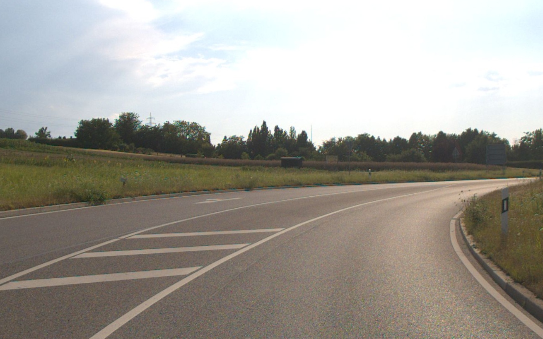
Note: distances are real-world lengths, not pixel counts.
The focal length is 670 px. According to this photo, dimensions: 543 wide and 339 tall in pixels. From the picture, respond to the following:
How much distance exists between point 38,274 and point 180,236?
16.1 ft

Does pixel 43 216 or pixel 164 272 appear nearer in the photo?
pixel 164 272

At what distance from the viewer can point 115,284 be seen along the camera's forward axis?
813 cm

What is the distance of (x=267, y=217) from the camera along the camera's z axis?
1876 cm

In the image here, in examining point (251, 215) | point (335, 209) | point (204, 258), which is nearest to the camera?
point (204, 258)

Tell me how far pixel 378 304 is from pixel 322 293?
835mm

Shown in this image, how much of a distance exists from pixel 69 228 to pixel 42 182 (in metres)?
11.1

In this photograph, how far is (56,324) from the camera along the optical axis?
6155mm

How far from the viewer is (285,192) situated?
108 feet

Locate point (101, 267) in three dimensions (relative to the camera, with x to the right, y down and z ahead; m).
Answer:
(-2.40, 1.32, 9.43)

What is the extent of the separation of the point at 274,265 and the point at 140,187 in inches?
655

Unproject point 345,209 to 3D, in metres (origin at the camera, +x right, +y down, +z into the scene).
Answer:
(2.46, 1.28, 22.30)

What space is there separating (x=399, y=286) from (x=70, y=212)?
38.7ft

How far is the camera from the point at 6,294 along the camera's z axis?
730 cm

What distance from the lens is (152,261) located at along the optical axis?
33.4ft

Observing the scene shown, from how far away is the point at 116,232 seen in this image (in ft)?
45.7

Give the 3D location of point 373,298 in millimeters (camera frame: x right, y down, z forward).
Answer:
(1196, 1442, 7906)

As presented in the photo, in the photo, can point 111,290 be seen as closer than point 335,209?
Yes

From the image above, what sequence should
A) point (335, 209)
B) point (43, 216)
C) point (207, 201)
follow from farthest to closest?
point (207, 201) → point (335, 209) → point (43, 216)

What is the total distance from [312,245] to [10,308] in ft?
22.9

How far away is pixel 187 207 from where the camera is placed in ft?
70.5

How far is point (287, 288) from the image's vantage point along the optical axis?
834 cm

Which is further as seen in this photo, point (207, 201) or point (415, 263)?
point (207, 201)
